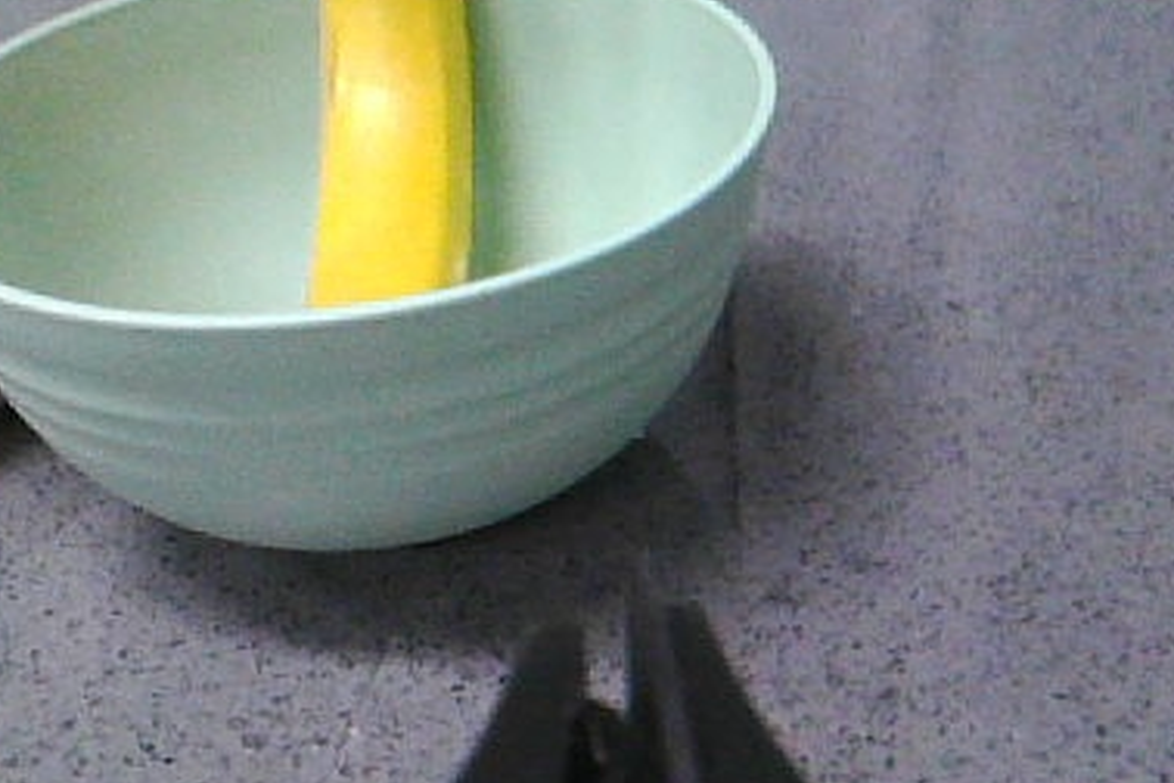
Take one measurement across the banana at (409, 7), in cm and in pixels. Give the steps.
Physical size ≈ 3.7 cm
Edge pixels: (321, 9), (464, 7)
Size in pixels = √((464 - 321)² + (9 - 7)²) = 143 px
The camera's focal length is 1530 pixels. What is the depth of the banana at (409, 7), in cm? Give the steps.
Depth = focal length × physical size / size in pixels = 1530 × 3.7 / 143 = 39.6 cm
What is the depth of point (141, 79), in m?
0.413
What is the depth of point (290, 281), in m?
0.435
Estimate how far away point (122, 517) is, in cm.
37.9
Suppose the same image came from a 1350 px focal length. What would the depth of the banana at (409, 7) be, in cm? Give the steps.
Depth = focal length × physical size / size in pixels = 1350 × 3.7 / 143 = 34.9 cm
